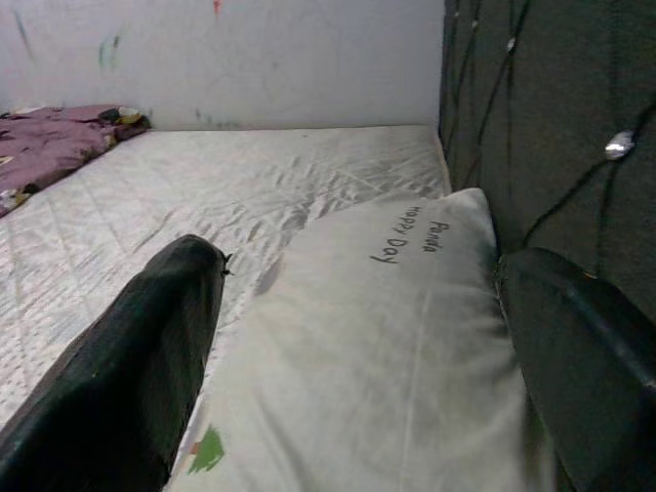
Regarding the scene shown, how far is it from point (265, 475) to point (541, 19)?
0.468 m

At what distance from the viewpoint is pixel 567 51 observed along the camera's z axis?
34.1 centimetres

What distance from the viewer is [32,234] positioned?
0.958m

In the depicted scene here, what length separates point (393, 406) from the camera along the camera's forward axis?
0.313 meters

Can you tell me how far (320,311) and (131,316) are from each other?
355 mm

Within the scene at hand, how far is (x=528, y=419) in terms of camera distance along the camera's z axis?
31.2 centimetres

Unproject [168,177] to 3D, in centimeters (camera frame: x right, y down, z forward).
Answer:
(-44.2, -18.2, 117.3)

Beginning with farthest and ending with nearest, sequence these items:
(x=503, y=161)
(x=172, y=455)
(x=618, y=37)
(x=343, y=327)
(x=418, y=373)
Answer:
(x=503, y=161)
(x=343, y=327)
(x=418, y=373)
(x=618, y=37)
(x=172, y=455)

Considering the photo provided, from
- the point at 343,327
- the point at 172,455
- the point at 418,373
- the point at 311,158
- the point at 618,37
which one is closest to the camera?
the point at 172,455

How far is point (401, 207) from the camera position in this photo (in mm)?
600

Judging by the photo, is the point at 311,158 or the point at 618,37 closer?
the point at 618,37

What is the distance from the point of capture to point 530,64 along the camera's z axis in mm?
428

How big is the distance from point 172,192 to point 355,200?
48.2cm

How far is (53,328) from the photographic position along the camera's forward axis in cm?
67.5

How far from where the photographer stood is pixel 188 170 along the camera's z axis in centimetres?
120.6

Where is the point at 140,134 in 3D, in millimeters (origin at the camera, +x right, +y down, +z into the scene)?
(-684, -399, 1543)

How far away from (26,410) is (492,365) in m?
0.361

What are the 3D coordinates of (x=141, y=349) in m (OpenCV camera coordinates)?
(-0.027, 0.016, 0.062)

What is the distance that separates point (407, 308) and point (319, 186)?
0.689m

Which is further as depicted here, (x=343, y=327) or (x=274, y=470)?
(x=343, y=327)

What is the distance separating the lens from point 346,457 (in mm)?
288

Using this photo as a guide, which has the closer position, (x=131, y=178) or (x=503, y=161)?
(x=503, y=161)

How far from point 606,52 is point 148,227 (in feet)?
2.922
